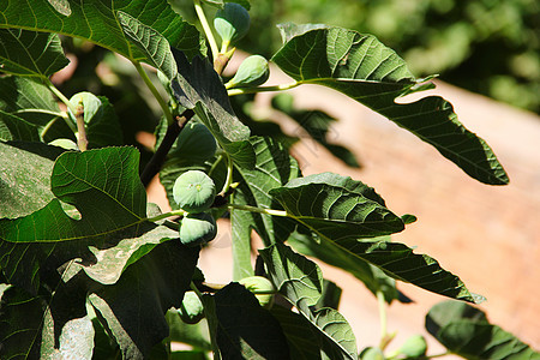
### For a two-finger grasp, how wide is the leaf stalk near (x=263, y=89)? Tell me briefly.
Width-wise, the leaf stalk near (x=263, y=89) comes in at 0.003 metres.

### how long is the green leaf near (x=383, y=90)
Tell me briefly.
The longest side of the green leaf near (x=383, y=90) is approximately 0.182 metres.

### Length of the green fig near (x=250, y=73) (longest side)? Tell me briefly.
The longest visible dimension of the green fig near (x=250, y=73) is 0.033 metres.

